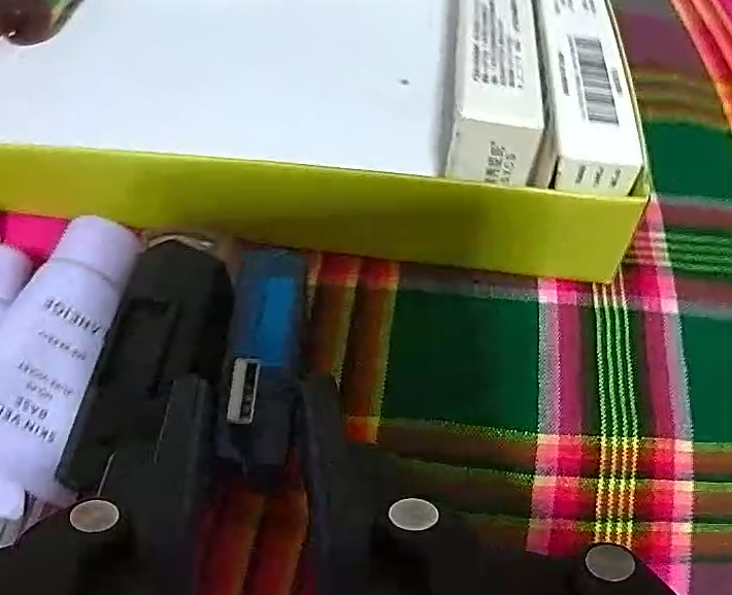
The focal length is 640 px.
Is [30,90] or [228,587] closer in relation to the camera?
[228,587]

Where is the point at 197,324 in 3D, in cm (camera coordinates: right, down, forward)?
(-3.6, 0.6, 13.5)

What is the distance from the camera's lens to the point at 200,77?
208 millimetres

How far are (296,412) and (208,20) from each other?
17.9cm

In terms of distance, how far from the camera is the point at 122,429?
12.5 centimetres

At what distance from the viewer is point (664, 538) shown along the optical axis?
125mm

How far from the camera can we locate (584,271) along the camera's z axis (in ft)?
0.521

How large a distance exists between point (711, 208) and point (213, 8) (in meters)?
0.200

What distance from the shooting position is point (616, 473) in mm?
135

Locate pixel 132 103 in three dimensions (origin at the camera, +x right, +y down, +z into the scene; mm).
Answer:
(-80, -67, 202)

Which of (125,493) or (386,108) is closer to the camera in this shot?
(125,493)

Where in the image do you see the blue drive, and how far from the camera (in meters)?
(262, 344), 0.126 meters

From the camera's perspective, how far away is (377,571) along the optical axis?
76 millimetres

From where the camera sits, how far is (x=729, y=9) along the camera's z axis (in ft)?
0.775

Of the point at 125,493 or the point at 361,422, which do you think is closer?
the point at 125,493

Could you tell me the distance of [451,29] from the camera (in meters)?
0.218

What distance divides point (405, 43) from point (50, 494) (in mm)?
183

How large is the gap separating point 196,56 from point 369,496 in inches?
7.21
